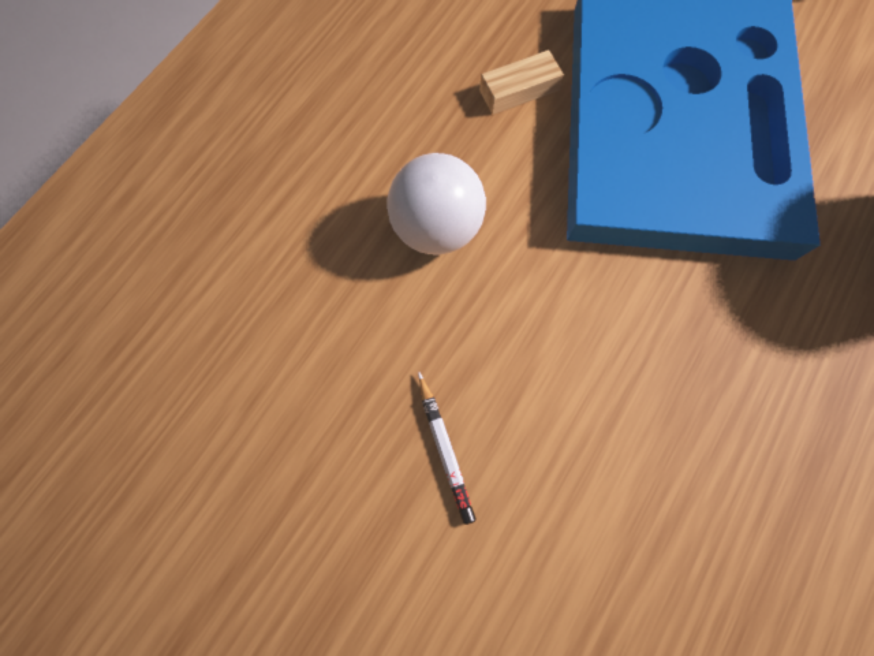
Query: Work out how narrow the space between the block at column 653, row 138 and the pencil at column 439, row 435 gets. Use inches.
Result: 4.9
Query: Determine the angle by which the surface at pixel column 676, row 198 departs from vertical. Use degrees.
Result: 90
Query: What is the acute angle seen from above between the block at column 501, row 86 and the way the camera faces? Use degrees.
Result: 69
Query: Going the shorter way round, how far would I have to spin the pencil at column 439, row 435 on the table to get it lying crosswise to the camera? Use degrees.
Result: 71
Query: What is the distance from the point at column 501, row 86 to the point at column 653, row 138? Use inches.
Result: 4.0
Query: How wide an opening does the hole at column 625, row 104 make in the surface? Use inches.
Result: 1.8
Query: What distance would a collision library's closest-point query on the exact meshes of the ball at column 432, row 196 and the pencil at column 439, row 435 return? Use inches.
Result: 2.7
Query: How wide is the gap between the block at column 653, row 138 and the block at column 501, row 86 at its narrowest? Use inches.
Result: 0.4
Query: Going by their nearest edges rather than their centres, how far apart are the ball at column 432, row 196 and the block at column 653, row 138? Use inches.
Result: 2.1
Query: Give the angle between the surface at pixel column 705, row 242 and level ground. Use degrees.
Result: 89
